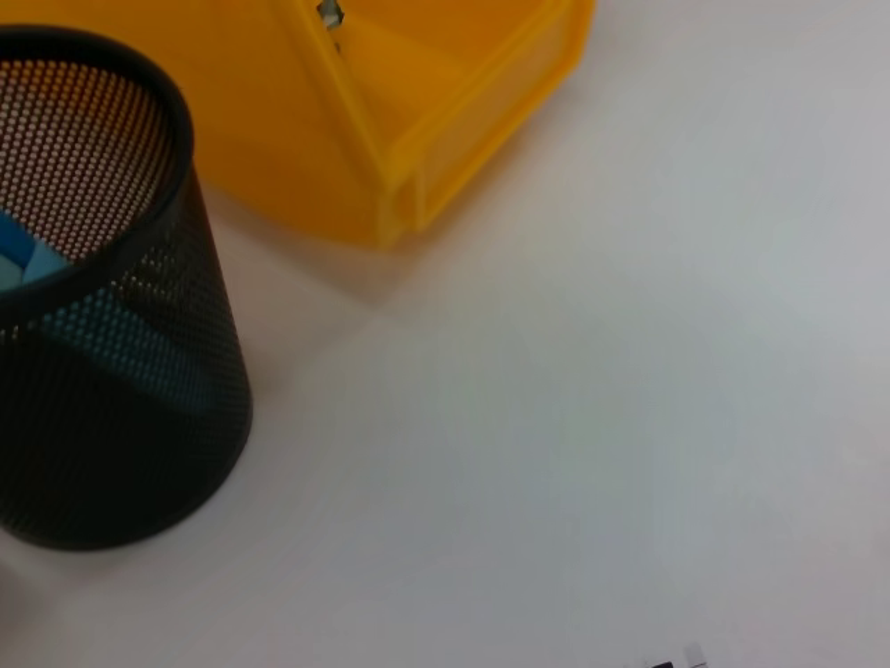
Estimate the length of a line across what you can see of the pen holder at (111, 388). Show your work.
Real span ≈ 12.5 cm
Edge pixels: (125, 46), (125, 543)
Apparent span = 543 - 46 = 497 px
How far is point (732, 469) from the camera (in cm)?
25.0
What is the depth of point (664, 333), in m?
0.278
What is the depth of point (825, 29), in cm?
38.0
